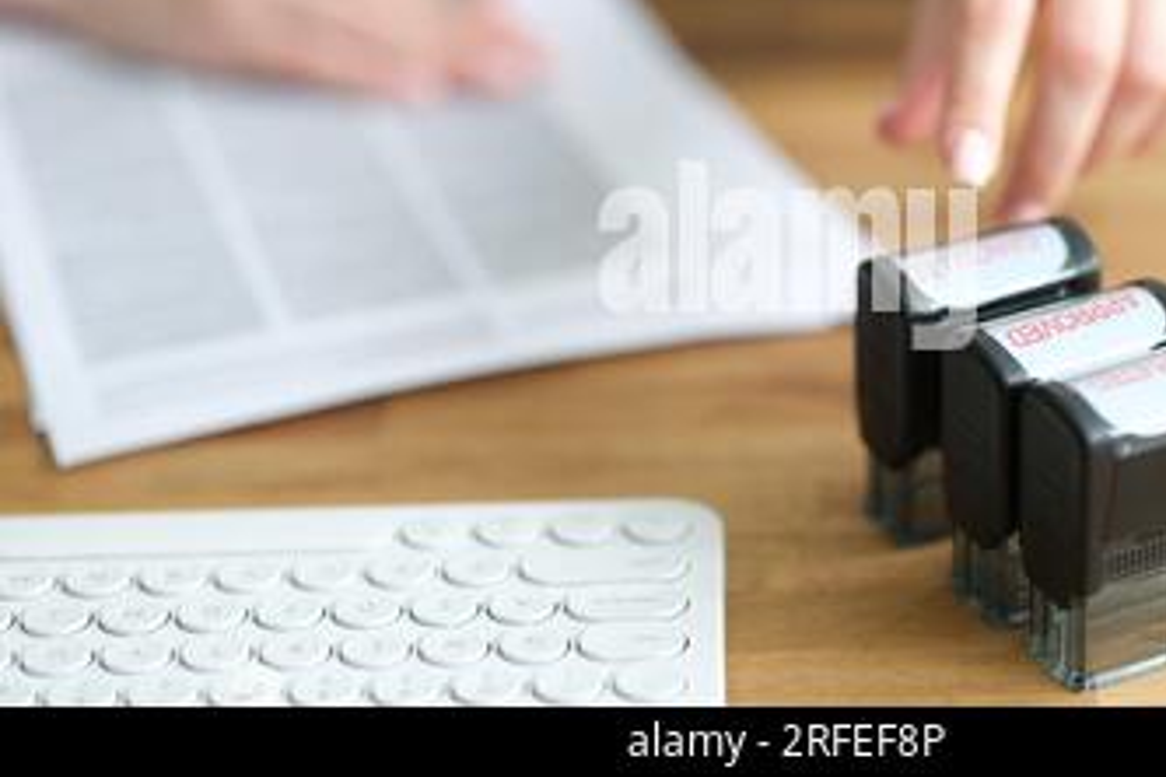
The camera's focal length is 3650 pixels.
In this picture, how far from the camera is the transparent stamp base at x=1150, y=617? -> The depth is 72.7 cm.
In terms of distance from the camera, does the surface at x=15, y=446 exceed the self-inking stamp at x=1150, y=509? -> Yes
What's the length of the vector from the keyboard key at x=600, y=568 to the transparent stamp base at x=1150, y=617? -> 11.5 cm
What's the camera's distance to the keyboard key at x=600, y=568? -> Somewhere near 75.7 cm.
Measure how far the surface at x=15, y=446 and the self-inking stamp at x=1150, y=509 are from each other. -> Looks like 26.4 cm.
Is the surface at x=807, y=470 more distant from the camera than 100 cm? -> No
I want to know how far the surface at x=113, y=481 is from the surface at x=600, y=267. -> Somewhere around 13.4 cm.
